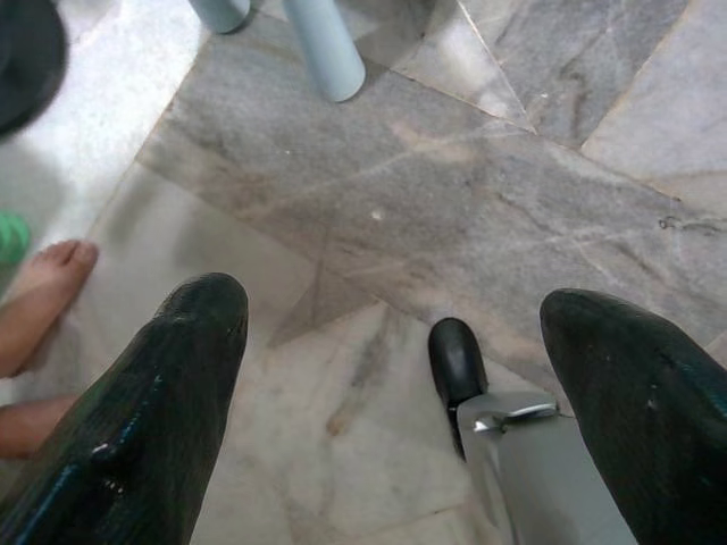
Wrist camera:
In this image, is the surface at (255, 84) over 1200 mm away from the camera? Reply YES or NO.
NO
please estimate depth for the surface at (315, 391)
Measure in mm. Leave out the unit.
664
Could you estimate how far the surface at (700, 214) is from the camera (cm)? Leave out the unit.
61.0
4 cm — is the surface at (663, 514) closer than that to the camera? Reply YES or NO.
NO
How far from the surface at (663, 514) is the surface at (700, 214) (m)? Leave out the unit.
0.687
